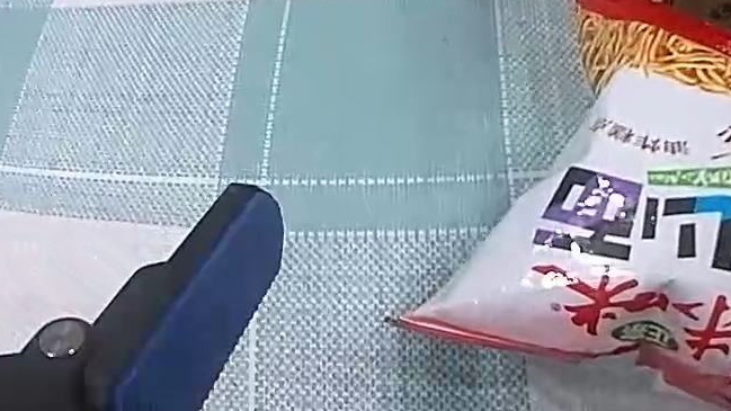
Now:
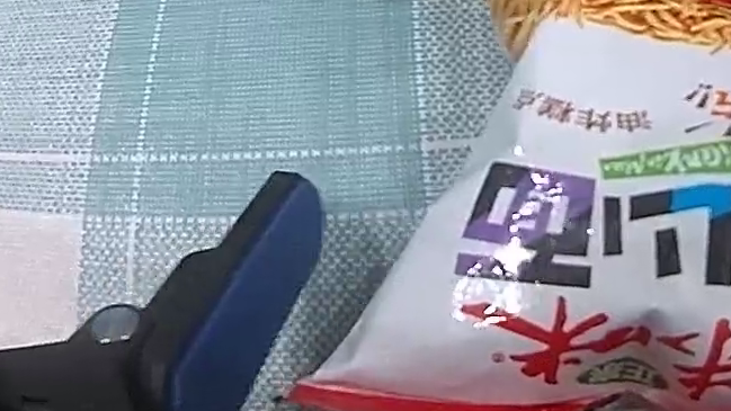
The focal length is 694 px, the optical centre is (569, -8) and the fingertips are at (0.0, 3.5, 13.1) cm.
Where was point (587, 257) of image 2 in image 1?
[629, 238]
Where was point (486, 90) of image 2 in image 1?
[564, 130]
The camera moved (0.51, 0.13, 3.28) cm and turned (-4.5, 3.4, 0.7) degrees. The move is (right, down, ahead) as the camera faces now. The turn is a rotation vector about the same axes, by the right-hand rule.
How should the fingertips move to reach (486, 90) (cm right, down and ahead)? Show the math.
In image 1: (564, 130)
Lens distortion: small
Corrected for the turn = (564, 130) rotated by (4.5, -3.4, -0.7) degrees = (524, 75)
Shift in x = 524 - 486 = 38 px
Pixels from centre = 524 - 569 = -45 px
Depth = (focal length · move right - pixels from centre · move ahead) / shift = (694 · 0.51 - (-45) · 3.28) / 38 = (353.94 - (-147.6)) / 38 = 501.54 / 38 = 13.2 cm
Right of the camera = (x - centre x) · depth / focal length = (486 - 569) · 13.2 / 694 = -1.6 cm
Down from the camera = (y - centre y) · depth / focal length = (90 - (-8)) · 13.2 / 694 = 1.9 cm
From the fingertips = (right, down, depth) - fingertips = (-1.6, 1.9, 13.2) - (0.0, 3.5, 13.1) = (-1.6, -1.6, 0.1) cm
Between the fingers? maybe
